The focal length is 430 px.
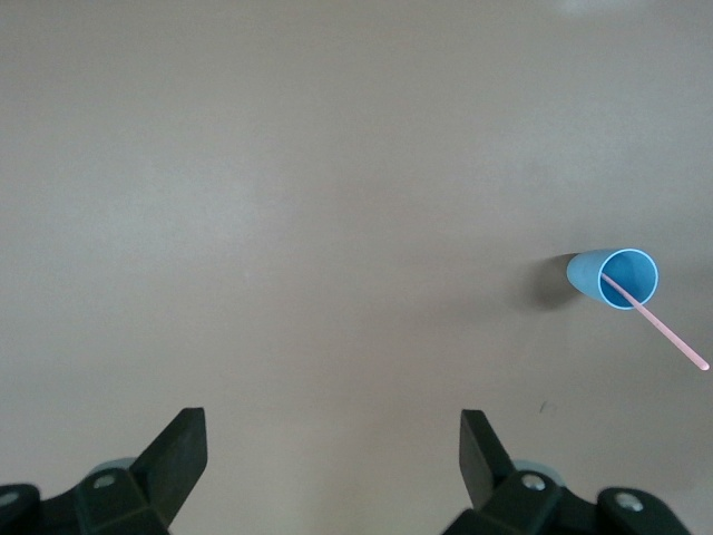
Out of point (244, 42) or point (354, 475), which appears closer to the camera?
point (244, 42)

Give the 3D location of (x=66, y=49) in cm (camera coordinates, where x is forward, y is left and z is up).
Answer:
(58.5, 40.1, 30.4)

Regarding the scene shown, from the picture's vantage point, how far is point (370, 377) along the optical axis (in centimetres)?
64.6

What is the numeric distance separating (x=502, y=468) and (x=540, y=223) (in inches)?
22.76

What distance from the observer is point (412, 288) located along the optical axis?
63.5 centimetres

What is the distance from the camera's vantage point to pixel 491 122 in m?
0.614

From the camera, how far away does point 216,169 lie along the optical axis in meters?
0.608

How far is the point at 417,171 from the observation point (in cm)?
61.8

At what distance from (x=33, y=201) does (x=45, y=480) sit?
0.417m

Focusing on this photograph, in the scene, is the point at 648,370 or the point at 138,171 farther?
the point at 648,370

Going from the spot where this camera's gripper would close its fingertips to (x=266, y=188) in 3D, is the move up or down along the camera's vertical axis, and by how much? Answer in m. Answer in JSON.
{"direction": "up", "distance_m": 0.181}

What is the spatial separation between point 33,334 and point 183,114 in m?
0.387

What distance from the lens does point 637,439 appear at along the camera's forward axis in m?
0.671

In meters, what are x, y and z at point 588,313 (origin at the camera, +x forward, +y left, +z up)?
(0.648, -0.345, -0.062)

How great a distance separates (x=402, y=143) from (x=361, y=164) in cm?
6.6

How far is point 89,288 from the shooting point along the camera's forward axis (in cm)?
61.8

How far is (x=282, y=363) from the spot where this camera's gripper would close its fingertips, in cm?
49.2

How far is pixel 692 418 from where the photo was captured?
2.200 feet

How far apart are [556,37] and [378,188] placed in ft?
1.083

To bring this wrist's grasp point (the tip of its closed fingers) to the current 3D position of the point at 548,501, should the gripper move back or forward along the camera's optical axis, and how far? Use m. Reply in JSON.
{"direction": "back", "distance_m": 0.065}

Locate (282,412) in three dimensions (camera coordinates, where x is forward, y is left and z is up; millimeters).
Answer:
(647, 116, -211)

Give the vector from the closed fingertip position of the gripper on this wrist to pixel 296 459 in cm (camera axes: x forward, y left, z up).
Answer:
(49.1, 8.6, -22.3)

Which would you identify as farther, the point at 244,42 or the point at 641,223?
the point at 641,223

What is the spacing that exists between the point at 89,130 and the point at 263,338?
37.8 centimetres

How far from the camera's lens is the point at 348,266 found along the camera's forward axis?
2.060ft
